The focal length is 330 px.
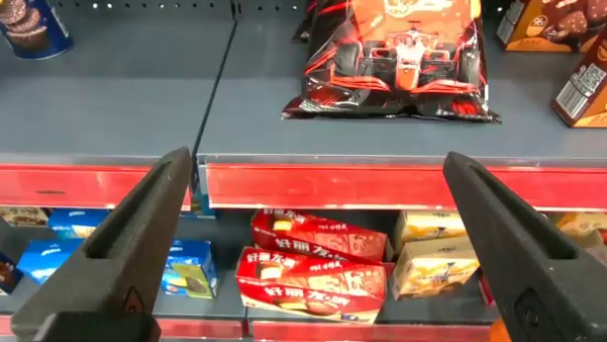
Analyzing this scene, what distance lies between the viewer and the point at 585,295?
0.067 meters

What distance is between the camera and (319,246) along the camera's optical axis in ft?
1.805

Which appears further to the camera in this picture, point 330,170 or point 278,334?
point 278,334

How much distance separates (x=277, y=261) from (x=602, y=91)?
43.7 cm

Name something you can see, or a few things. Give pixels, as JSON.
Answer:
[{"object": "red-and-black foil chip bag", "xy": [394, 54]}]

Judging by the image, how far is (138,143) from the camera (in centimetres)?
29.7

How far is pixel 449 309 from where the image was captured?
0.601 metres

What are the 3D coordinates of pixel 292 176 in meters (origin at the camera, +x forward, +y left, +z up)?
(0.303, 0.010, -0.005)

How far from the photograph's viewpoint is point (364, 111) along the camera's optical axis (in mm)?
317

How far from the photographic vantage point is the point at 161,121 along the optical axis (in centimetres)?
31.7

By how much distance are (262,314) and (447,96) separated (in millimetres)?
462

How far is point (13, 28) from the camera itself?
370mm

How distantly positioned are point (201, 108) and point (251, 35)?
0.524 ft

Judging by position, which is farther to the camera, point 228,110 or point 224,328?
point 224,328

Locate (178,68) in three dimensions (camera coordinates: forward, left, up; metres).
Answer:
(0.380, 0.145, 0.119)

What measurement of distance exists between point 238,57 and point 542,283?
15.24 inches

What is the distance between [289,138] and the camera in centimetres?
30.6

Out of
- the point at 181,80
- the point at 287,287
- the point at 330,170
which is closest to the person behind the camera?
the point at 330,170
